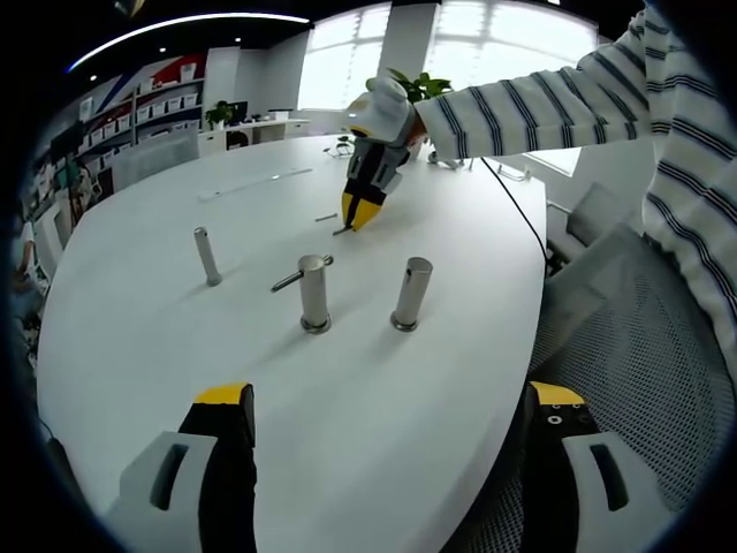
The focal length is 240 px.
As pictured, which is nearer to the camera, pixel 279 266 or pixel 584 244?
pixel 279 266

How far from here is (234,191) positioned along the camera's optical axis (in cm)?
41.0

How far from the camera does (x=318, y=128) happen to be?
3.126m

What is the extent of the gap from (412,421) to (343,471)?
2.35 inches

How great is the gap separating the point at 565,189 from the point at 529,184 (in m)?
1.184

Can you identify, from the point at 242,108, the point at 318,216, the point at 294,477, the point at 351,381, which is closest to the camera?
the point at 294,477

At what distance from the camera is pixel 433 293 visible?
0.848ft

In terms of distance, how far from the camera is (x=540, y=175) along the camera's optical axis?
1792mm

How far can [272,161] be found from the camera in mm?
616

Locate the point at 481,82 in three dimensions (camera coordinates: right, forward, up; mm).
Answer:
(967, 1667, 1971)

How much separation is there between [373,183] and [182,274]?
26.5 cm

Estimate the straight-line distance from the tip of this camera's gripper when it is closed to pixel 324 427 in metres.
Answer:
0.061

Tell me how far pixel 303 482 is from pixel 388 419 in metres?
0.073

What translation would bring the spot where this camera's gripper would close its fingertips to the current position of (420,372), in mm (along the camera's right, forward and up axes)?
(25, 66, -13)

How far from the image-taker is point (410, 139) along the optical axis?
0.266m

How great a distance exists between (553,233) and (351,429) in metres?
1.728

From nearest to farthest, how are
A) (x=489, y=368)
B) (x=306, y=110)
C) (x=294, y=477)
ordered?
(x=294, y=477)
(x=489, y=368)
(x=306, y=110)

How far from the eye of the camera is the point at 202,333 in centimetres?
16.8

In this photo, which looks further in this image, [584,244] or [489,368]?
[584,244]

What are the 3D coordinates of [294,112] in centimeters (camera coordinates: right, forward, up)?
(-152.3, 319.4, 285.7)

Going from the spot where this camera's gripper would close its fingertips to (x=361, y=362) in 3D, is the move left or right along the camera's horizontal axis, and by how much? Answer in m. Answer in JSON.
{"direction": "left", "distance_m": 0.021}

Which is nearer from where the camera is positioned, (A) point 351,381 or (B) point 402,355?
(A) point 351,381

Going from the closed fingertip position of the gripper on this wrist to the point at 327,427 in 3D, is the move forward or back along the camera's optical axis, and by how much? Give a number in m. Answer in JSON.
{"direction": "forward", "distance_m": 0.021}

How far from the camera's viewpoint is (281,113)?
2.860 meters

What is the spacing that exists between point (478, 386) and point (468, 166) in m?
1.065

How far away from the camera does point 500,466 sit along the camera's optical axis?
12.5 cm

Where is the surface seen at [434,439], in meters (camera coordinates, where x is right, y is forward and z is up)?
(0.034, 0.139, -0.108)
